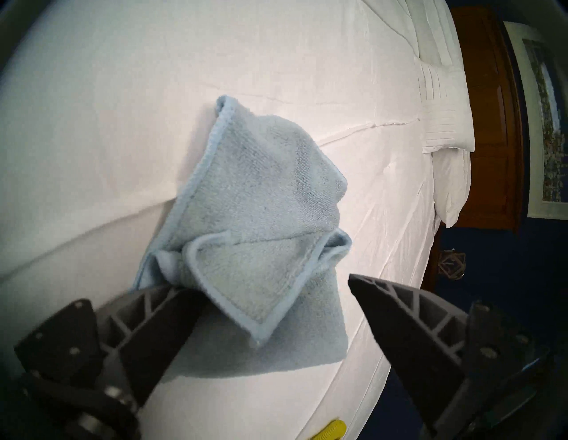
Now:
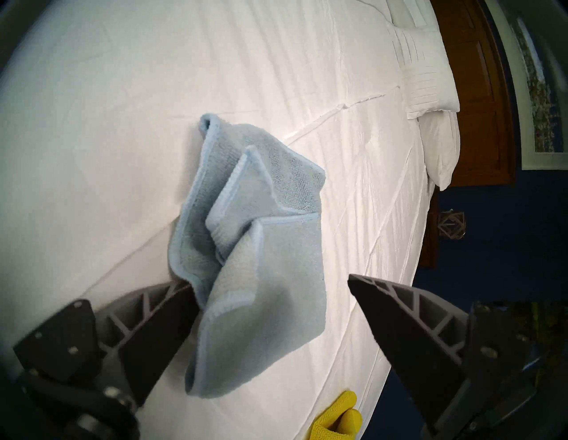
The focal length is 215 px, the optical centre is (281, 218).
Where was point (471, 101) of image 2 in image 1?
[485, 145]
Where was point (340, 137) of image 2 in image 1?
[364, 154]
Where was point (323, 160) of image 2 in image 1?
[346, 172]
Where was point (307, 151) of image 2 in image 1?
[333, 159]
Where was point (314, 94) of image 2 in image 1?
[346, 105]
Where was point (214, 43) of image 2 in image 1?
[266, 28]
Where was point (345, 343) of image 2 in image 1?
[342, 369]
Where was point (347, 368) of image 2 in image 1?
[339, 397]
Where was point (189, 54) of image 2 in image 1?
[241, 29]
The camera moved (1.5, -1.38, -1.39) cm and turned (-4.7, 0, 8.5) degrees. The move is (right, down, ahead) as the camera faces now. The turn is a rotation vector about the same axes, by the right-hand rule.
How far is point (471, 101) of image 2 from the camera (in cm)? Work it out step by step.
Same point in image 1: (485, 145)
Lens distortion: too large to triangulate
Estimated depth ≈ 117.6 cm
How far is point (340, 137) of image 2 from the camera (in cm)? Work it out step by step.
Same point in image 1: (364, 154)
Lens distortion: small
Corrected for the turn = (364, 154) rotated by (4.7, 0, -8.5) degrees = (355, 122)
Shift in x = 355 - 340 = 15 px
Pixels from centre = 355 - 281 = 74 px
Depth = (focal length * move right - pixels from centre * move ahead) / shift = (215 * 1.5 - 74 * (-1.39)) / 15 = (322.5 - (-102.86)) / 15 = 425.36 / 15 = 28.4 cm
